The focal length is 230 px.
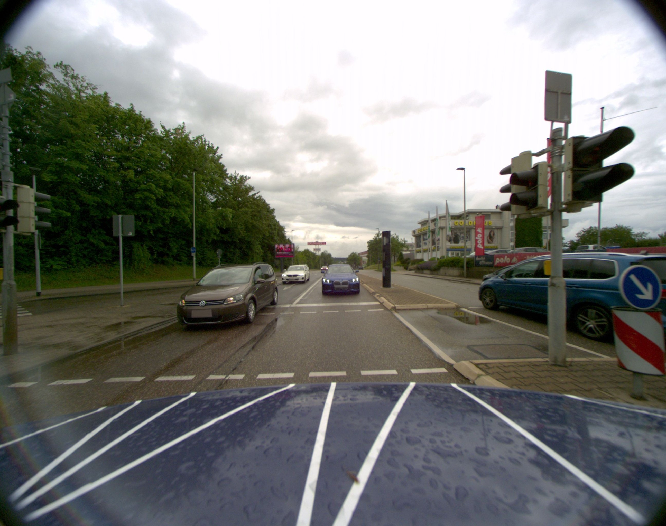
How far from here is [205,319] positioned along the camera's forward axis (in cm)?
527

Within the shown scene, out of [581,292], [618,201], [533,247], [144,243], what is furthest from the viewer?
[533,247]

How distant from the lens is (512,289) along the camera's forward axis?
20.3ft

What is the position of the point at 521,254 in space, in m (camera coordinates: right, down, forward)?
(12.85, -0.74, 16.05)

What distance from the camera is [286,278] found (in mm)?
18051

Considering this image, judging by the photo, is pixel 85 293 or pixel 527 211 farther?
pixel 85 293

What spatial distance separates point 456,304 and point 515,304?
2.91m

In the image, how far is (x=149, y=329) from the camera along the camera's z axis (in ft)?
20.2

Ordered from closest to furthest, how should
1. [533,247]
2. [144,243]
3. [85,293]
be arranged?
[85,293] < [144,243] < [533,247]

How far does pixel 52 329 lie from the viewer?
614cm

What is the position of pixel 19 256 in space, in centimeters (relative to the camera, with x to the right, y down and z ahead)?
(-2007, -58, 1490)

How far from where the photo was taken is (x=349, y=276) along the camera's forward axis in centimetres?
1177

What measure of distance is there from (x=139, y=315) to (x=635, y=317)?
1063 cm

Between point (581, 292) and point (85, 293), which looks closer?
point (581, 292)

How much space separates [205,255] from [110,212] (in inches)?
458

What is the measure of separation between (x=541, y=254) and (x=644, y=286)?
1580cm

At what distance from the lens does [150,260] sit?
79.0ft

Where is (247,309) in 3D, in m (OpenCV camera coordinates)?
(-2.21, 1.10, 5.91)

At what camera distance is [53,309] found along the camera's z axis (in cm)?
894

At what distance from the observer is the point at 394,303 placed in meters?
8.40

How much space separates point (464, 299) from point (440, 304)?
280cm

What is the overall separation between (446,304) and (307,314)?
16.2 ft
